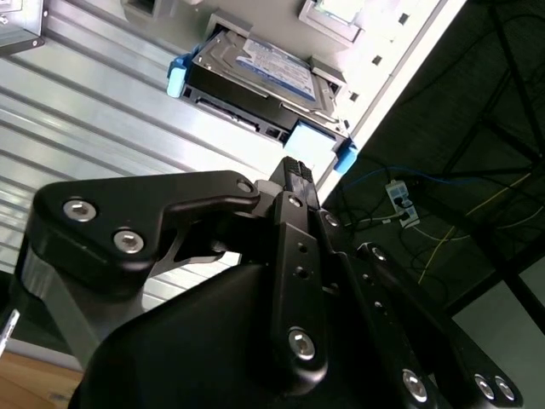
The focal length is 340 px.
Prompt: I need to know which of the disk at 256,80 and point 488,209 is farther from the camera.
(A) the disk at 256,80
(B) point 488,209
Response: B

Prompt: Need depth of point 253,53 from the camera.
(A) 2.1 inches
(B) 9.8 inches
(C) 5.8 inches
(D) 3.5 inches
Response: B

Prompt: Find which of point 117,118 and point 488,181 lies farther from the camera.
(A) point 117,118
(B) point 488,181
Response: B

